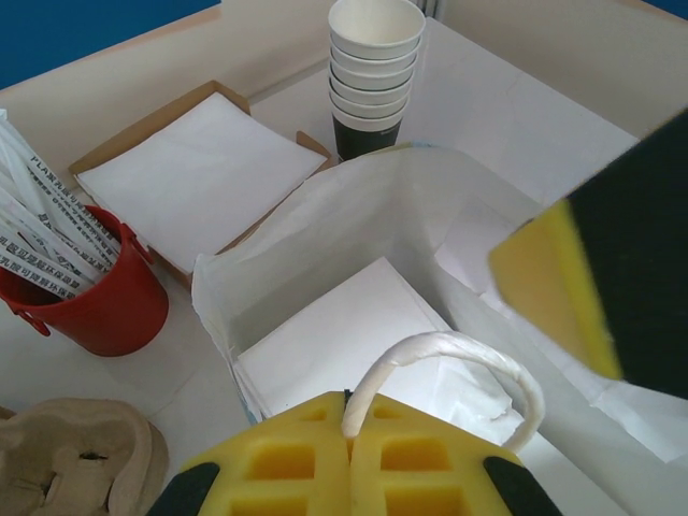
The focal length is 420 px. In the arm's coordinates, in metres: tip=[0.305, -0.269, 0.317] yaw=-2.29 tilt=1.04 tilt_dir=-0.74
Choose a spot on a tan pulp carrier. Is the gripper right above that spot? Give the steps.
Tan pulp carrier: pixel (75, 457)
Going straight down, the gripper lands at: (351, 414)
Gap right in the image ≈ -0.194 m
Gap up in the image ≈ 0.028 m (as if seen from straight overhead; perspective puts the point's pixel below the landing spot)
Image right, in the arm's axes = (cos(yaw), sin(yaw)) = (cos(-2.29), sin(-2.29)) = (-0.659, -0.752)
Image up, in the arm's axes = (-sin(yaw), cos(yaw)) = (0.752, -0.659)
Move = gap right * image right + gap up * image up = -0.194 * (-0.659, -0.752) + 0.028 * (0.752, -0.659) = (0.149, 0.127) m
Target = tip + move = (0.305, -0.269) + (0.149, 0.127) = (0.454, -0.142) m
Distance to move = sqrt(0.149^2 + 0.127^2) = 0.196 m
Lined up (within 0.02 m)? 0.196 >= 0.02, so no
